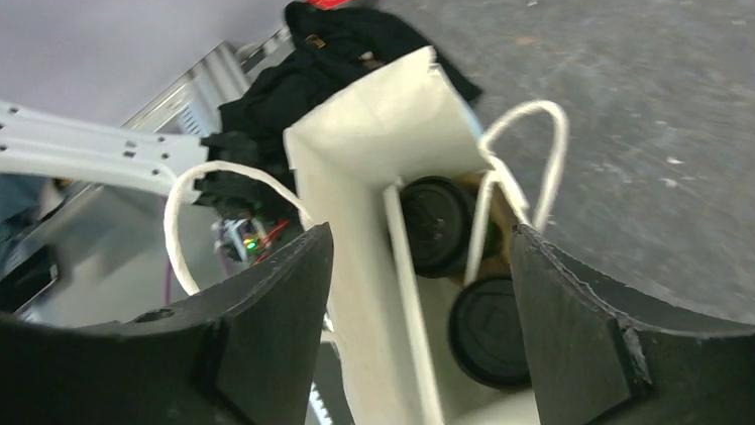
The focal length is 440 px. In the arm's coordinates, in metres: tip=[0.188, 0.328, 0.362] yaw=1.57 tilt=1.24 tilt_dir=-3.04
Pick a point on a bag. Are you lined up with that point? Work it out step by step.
Bag: pixel (387, 136)
Spot straight below the gripper: (500, 291)
Error right in the picture ≈ -0.068 m
Error up in the picture ≈ 0.108 m
Picture right, in the arm's axes = (cos(yaw), sin(yaw)) = (cos(1.57), sin(1.57)) = (0.001, 1.000)
Picture up, in the arm's axes = (-sin(yaw), cos(yaw)) = (-1.000, 0.001)
Move = error right × picture right + error up × picture up = -0.068 × (0.001, 1.000) + 0.108 × (-1.000, 0.001) = (-0.108, -0.068) m
Target = tip + move = (0.188, 0.328) + (-0.108, -0.068) = (0.080, 0.260) m
Length of the move = √((-0.108)² + (-0.068)²) = 0.128 m
Lined up (within 0.02 m)? 0.128 ≥ 0.02, so no
